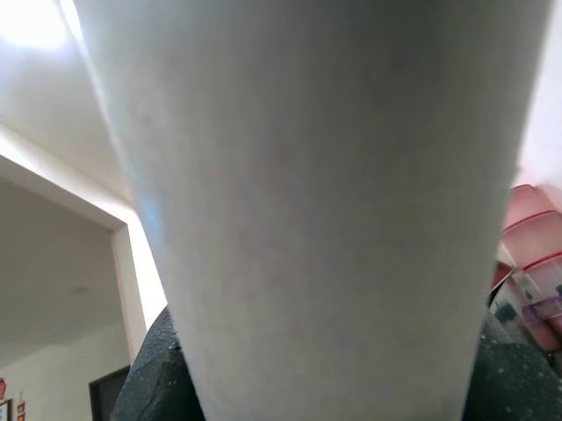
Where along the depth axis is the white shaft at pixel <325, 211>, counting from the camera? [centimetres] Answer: 5 cm
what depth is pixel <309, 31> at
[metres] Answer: 0.04 m
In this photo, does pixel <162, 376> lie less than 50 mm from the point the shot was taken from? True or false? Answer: False
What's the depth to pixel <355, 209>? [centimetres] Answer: 4 cm
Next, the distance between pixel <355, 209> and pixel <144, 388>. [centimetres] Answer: 5 cm
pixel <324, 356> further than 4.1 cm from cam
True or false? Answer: True
